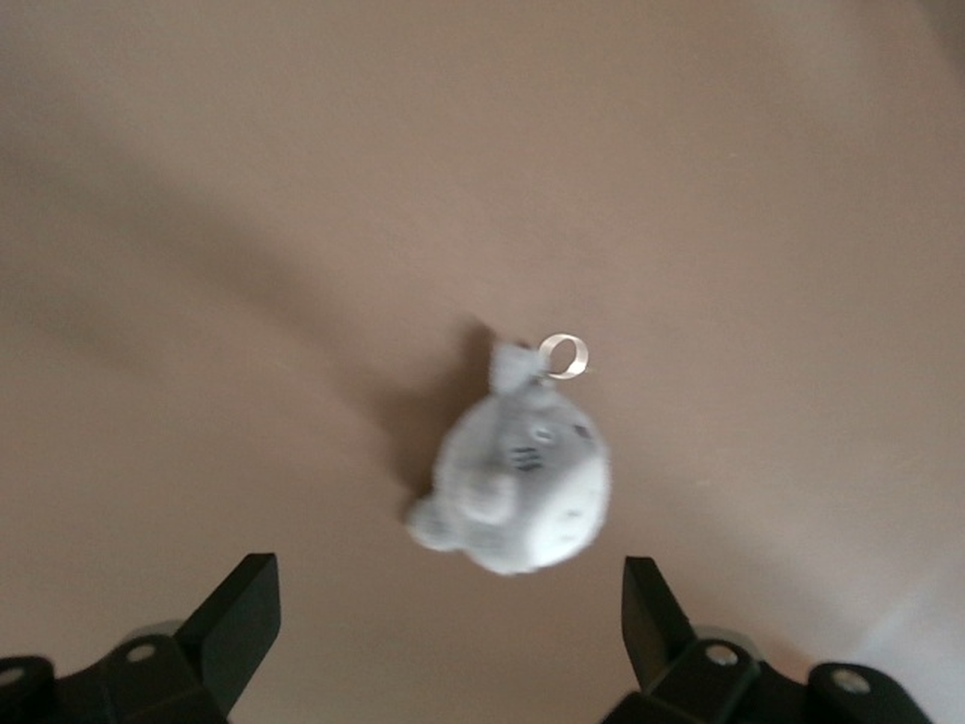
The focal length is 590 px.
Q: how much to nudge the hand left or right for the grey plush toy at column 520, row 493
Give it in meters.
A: 0.025 meters right
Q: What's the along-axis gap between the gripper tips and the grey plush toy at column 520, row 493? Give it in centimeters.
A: about 8.8 centimeters
